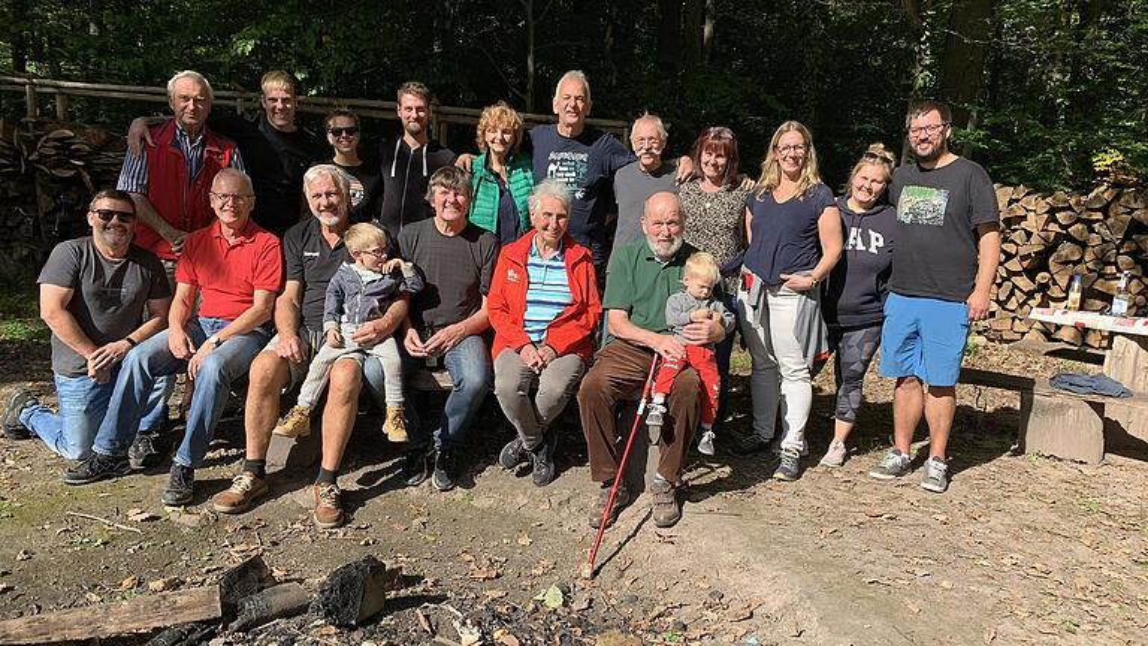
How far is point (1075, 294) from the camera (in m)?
7.05
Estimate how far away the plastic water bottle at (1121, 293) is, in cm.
648.0
